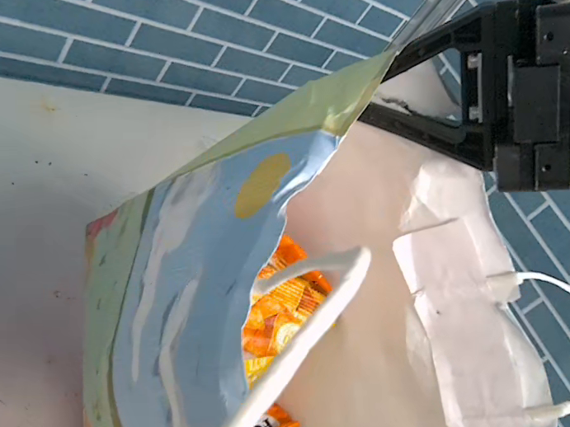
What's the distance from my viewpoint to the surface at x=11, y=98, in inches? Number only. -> 21.9
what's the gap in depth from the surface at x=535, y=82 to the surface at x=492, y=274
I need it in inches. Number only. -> 2.4
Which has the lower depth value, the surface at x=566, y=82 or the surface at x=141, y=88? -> surface at x=566, y=82
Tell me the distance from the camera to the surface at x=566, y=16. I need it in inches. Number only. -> 7.4
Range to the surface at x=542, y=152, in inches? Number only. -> 8.1
